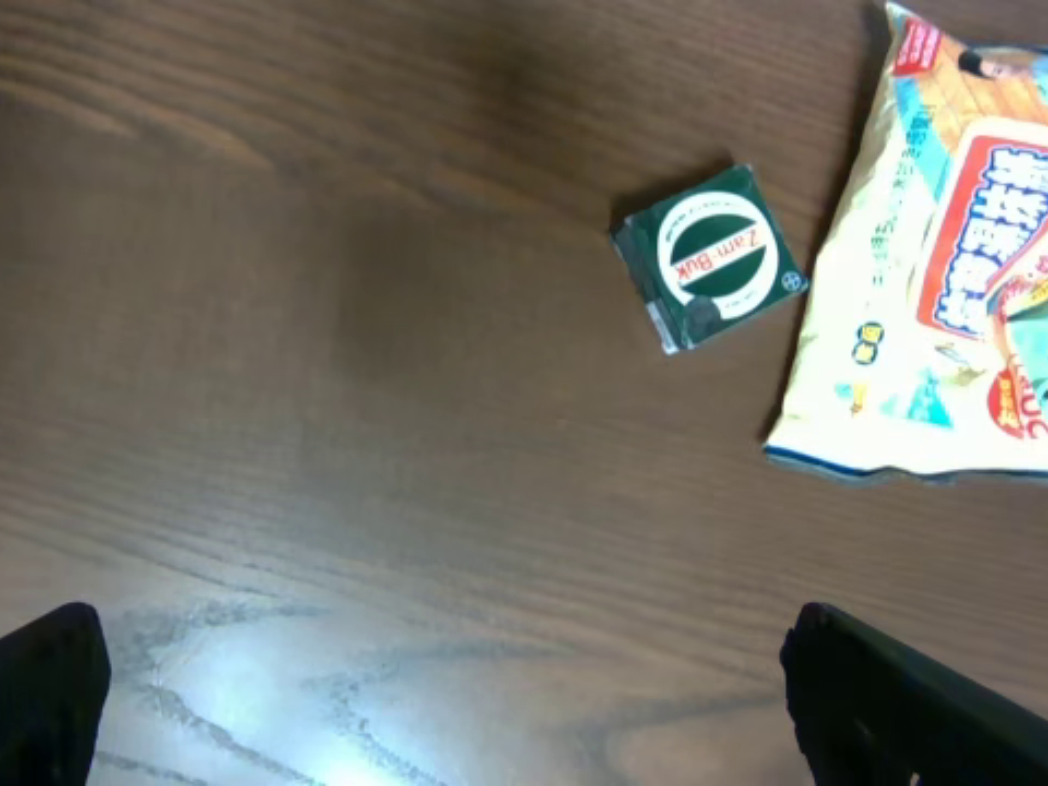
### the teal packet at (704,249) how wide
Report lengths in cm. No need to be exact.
Approximately 7 cm.

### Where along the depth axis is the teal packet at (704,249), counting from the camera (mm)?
Roughly 305 mm from the viewpoint.

